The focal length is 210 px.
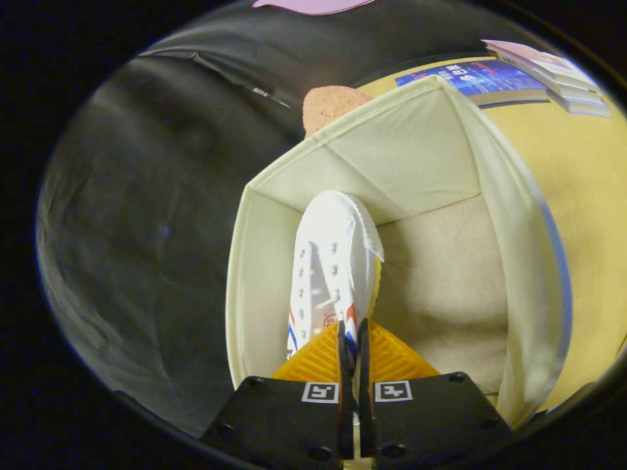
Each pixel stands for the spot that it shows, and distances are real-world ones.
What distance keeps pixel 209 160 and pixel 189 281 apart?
0.349 meters

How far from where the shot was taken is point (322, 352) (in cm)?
9.8

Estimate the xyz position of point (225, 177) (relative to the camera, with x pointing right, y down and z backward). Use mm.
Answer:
(-241, -176, -525)

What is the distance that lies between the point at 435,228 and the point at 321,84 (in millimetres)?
704

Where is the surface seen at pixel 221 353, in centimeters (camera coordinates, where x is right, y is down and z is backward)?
(-24.9, 32.5, -42.0)

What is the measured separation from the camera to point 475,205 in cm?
17.9

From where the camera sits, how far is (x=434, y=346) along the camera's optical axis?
167 millimetres

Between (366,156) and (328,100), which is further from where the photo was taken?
(328,100)

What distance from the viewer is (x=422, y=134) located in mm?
117

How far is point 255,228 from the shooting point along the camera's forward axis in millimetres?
200

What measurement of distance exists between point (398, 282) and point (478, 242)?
10.4 centimetres

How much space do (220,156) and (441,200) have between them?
55.1 cm

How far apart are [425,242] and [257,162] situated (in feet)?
1.796

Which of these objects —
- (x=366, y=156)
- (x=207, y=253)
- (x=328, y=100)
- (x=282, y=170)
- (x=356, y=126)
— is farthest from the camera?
(x=207, y=253)

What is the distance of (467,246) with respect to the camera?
0.178 meters

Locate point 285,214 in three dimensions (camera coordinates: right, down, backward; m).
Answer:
(-0.030, -0.025, -0.226)

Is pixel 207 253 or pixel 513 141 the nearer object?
pixel 513 141

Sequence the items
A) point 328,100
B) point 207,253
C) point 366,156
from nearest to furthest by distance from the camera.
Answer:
point 366,156, point 328,100, point 207,253

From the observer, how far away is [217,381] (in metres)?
0.378

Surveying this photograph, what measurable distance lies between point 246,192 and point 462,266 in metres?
0.233

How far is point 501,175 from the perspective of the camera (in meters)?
0.074

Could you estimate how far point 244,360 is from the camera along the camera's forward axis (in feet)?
0.491

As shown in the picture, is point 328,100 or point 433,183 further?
point 328,100
